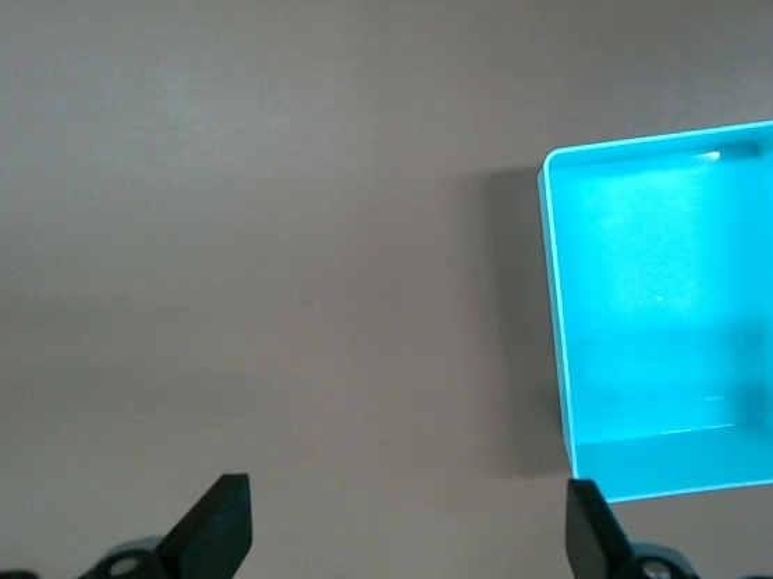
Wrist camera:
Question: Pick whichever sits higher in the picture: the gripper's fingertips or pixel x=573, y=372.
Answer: pixel x=573, y=372

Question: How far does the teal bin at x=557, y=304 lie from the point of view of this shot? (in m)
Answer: 0.490

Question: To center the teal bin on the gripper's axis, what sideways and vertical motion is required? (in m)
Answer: 0.113 to the right; 0.010 up

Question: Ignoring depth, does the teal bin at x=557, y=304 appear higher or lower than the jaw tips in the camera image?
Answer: higher

